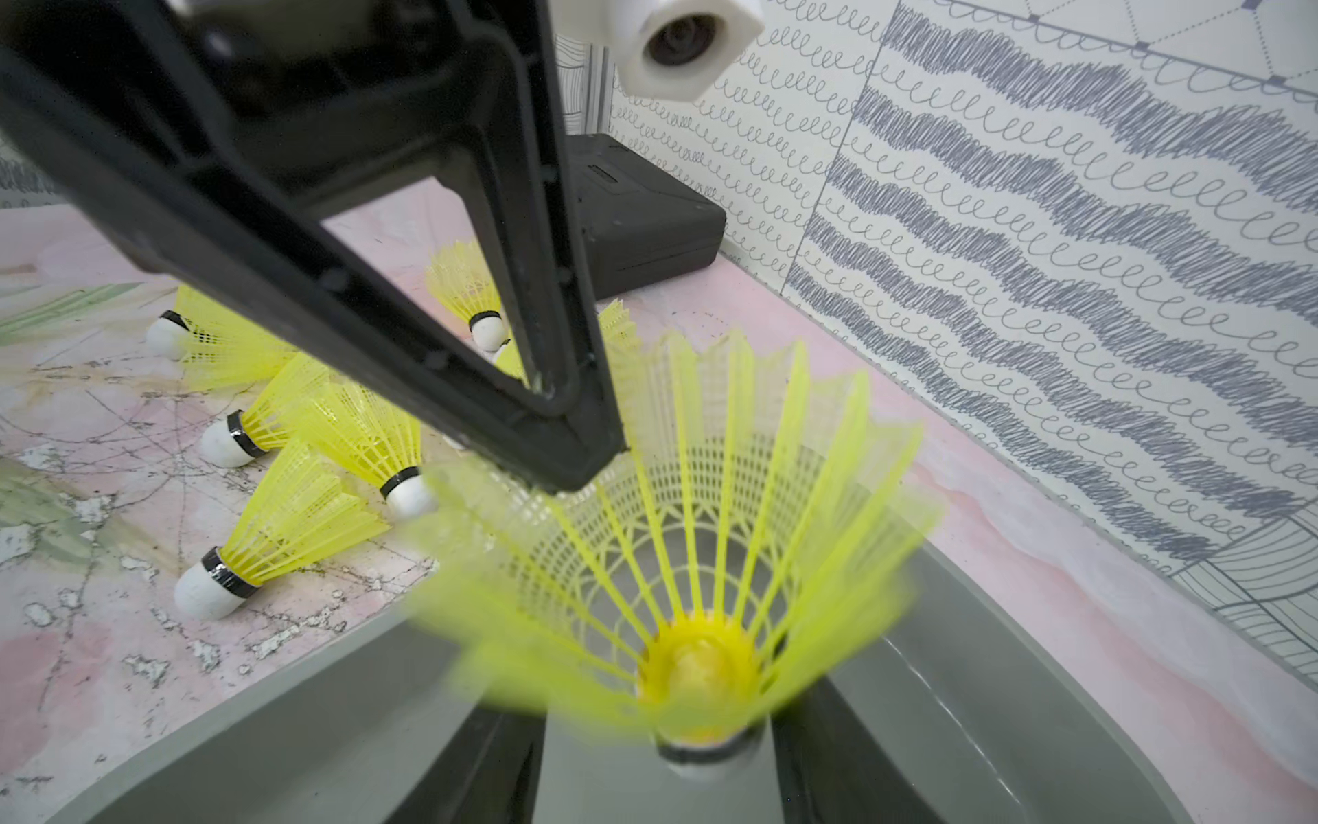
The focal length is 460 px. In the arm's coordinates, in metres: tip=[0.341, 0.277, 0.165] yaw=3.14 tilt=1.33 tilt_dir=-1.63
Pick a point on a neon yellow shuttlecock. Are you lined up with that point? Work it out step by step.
Neon yellow shuttlecock: at (254, 430)
Going straight down, the gripper lands at: (576, 819)
Gap right in the image: about -0.201 m
Gap up in the image: about 0.145 m
Image right, in the arm's axes = (cos(yaw), sin(yaw)) = (cos(3.14), sin(3.14)) = (-1.000, 0.002)
Image up, in the arm's axes = (-sin(yaw), cos(yaw)) = (-0.002, -1.000)
Move = gap right * image right + gap up * image up = -0.201 * (-1.000, 0.002) + 0.145 * (-0.002, -1.000) = (0.201, -0.145) m
Goal = tip + move = (0.341, 0.277) + (0.201, -0.145) = (0.542, 0.132) m
Distance to move = sqrt(0.201^2 + (-0.145)^2) = 0.248 m
Lined up (within 0.02 m)? 0.248 >= 0.02, so no
